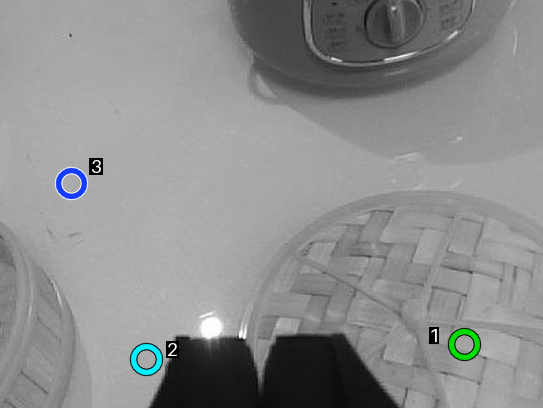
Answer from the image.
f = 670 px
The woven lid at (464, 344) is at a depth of 0.376 meters.
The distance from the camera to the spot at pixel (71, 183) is 0.566 meters.
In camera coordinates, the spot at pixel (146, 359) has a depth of 0.448 meters.
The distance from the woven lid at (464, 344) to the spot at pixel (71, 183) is 0.348 meters.
